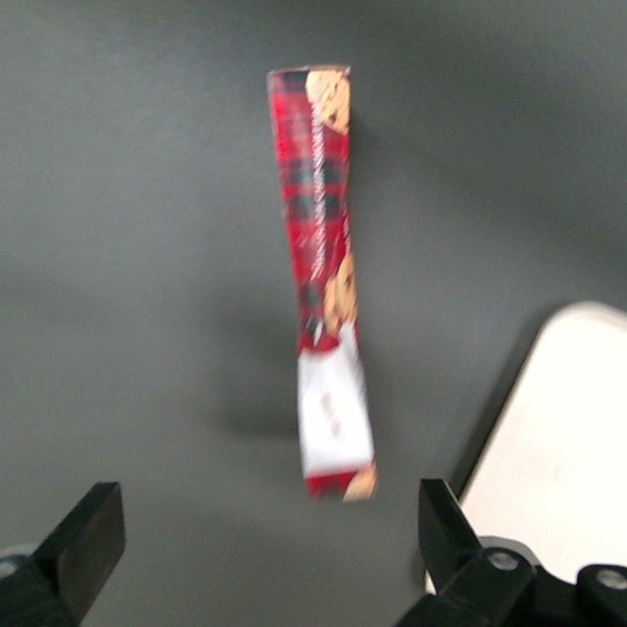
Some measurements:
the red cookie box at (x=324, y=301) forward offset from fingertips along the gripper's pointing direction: 11.7 cm
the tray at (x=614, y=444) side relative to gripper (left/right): Right
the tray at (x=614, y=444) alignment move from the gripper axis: Right by 25.7 cm; down by 8.3 cm
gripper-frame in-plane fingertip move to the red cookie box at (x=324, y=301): Right by 2.4 cm; up by 4.4 cm
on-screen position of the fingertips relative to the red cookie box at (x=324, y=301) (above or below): Below
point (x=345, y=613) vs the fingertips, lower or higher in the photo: Lower
